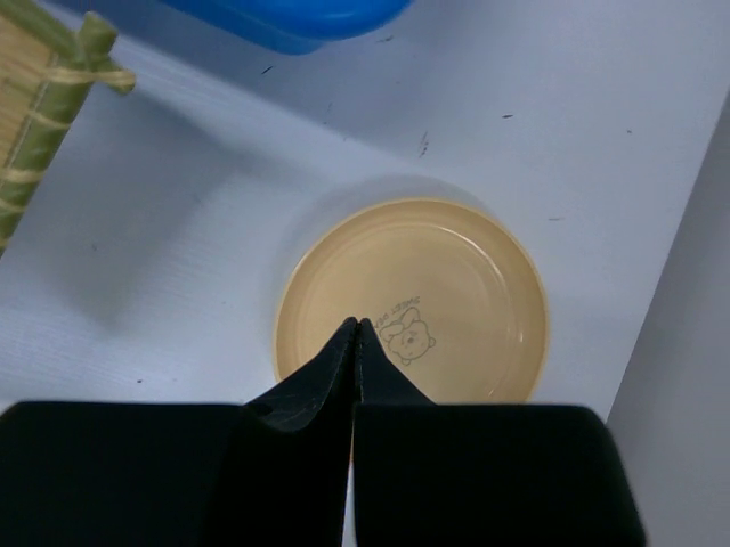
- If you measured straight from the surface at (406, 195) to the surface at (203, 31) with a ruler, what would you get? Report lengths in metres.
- I'd say 0.168 metres.
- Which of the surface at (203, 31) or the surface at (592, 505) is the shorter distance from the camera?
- The nearer one is the surface at (592, 505).
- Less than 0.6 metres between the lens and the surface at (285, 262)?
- Yes.
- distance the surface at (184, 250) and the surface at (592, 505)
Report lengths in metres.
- Around 0.302 metres, point to point.
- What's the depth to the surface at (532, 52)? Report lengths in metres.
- Estimated at 0.324 metres.
